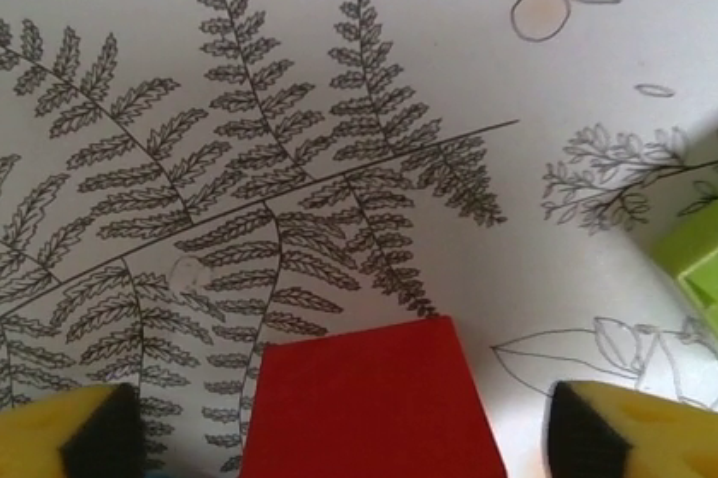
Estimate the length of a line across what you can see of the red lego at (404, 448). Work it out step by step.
Actual size ≈ 3.1 cm
Edge pixels: (247, 448), (496, 448)
Apparent size = 496 − 247 = 249 px
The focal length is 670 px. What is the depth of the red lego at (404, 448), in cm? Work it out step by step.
Distance from the camera = focal length × actual size / apparent size = 670 × 3.1 / 249 = 8.3 cm
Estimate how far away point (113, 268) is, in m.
0.108
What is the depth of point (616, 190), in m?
0.104
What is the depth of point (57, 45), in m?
0.099
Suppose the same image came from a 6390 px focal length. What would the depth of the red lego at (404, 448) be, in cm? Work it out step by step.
Distance from the camera = focal length × actual size / apparent size = 6390 × 3.1 / 249 = 79.6 cm
